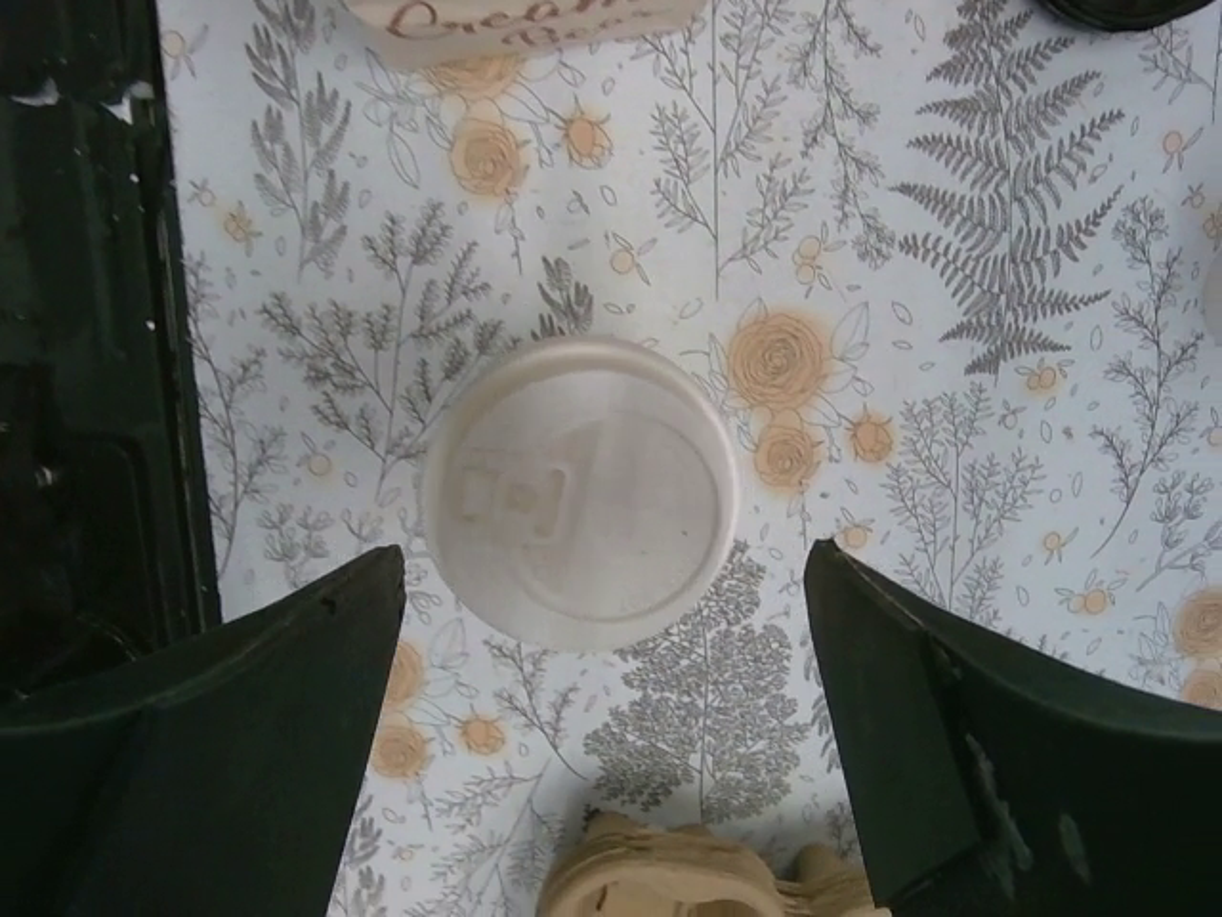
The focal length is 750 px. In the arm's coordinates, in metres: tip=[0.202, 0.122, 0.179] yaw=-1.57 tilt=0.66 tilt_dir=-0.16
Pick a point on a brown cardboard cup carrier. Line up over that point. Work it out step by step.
Brown cardboard cup carrier: pixel (417, 33)
Spot straight below the gripper: (585, 500)
Error right in the picture ≈ -0.045 m
Error up in the picture ≈ 0.131 m
Picture right, in the arm's axes = (cos(yaw), sin(yaw)) = (cos(-1.57), sin(-1.57)) = (0.001, -1.000)
Picture up, in the arm's axes = (-sin(yaw), cos(yaw)) = (1.000, 0.001)
Move = error right · picture right + error up · picture up = -0.045 · (0.001, -1.000) + 0.131 · (1.000, 0.001) = (0.131, 0.045) m
Goal = tip + move = (0.202, 0.122) + (0.131, 0.045) = (0.333, 0.167) m
Length of the move = √(0.131² + 0.045²) = 0.139 m
Lined up before the move (within 0.02 m)? 0.139 ≥ 0.02, so no
